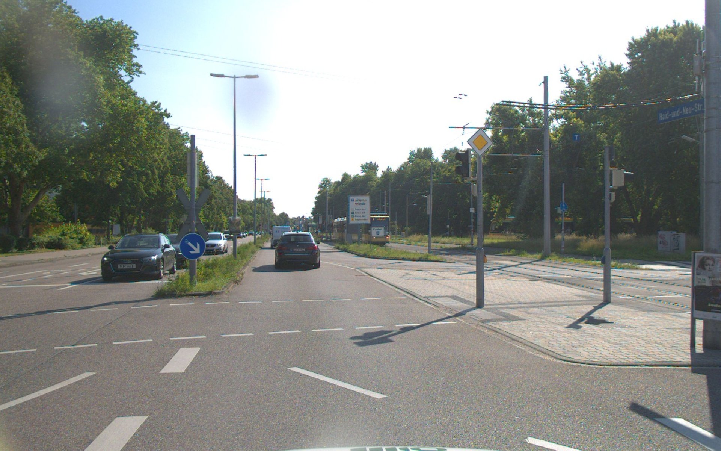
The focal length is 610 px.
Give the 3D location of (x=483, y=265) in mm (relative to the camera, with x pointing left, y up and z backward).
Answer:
(-5615, -1963, -28968)

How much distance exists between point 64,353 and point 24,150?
33.4m

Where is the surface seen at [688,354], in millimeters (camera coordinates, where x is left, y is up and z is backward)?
(-4074, -1597, -7658)

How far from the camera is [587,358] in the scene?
23.7 ft

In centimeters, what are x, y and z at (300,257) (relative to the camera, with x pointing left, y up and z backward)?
(258, -131, -2365)

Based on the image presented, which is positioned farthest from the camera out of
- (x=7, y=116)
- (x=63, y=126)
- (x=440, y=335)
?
(x=63, y=126)

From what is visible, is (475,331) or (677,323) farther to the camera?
(677,323)

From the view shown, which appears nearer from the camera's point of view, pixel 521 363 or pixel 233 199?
pixel 521 363

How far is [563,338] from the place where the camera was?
857 cm

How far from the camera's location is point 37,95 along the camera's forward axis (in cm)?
4109

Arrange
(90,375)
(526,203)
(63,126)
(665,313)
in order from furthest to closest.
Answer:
(526,203) → (63,126) → (665,313) → (90,375)

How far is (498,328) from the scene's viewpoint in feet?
31.4

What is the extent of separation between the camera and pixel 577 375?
6.21 m

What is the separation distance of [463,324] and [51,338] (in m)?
6.18

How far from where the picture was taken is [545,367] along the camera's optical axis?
6672 millimetres

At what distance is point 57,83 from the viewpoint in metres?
41.8

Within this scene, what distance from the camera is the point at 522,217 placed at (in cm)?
5932

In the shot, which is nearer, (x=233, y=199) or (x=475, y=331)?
(x=475, y=331)

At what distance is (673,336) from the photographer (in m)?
9.02

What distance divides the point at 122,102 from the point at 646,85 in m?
45.0

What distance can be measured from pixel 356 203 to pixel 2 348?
46452 millimetres

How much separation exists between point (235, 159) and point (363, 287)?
1529 cm

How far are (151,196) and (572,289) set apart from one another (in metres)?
67.6
